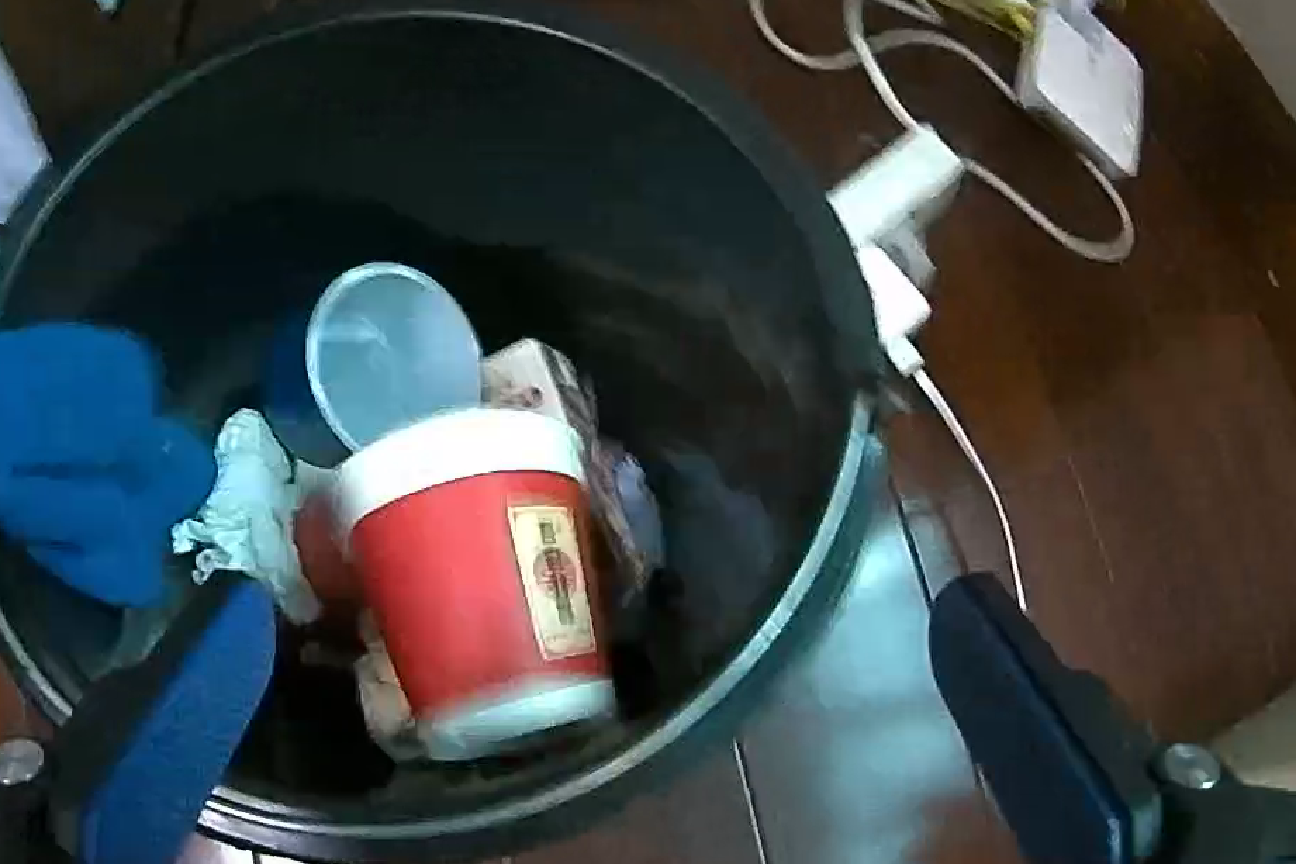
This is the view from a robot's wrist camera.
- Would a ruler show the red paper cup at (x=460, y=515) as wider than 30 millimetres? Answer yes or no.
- yes
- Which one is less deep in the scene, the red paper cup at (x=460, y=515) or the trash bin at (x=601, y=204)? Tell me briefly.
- The red paper cup is closest.
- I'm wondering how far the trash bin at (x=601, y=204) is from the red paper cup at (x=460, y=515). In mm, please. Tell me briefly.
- Looks like 137 millimetres.
